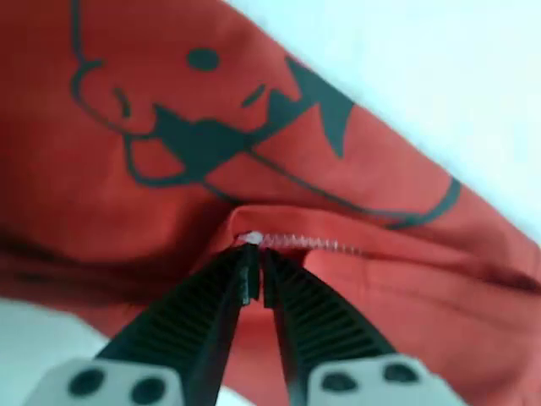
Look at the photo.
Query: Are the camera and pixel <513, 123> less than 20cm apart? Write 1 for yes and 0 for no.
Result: 1
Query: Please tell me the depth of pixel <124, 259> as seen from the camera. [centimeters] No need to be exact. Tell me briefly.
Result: Close to 13cm.
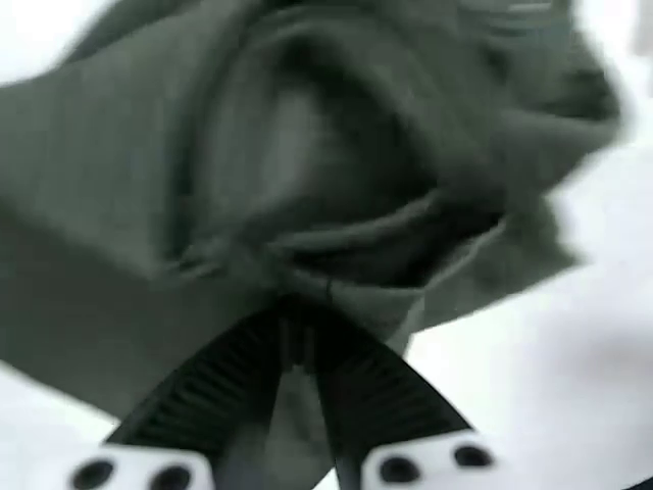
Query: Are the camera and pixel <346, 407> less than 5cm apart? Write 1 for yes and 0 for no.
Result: 0
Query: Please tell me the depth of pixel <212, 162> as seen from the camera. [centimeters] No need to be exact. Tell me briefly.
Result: Close to 11cm.
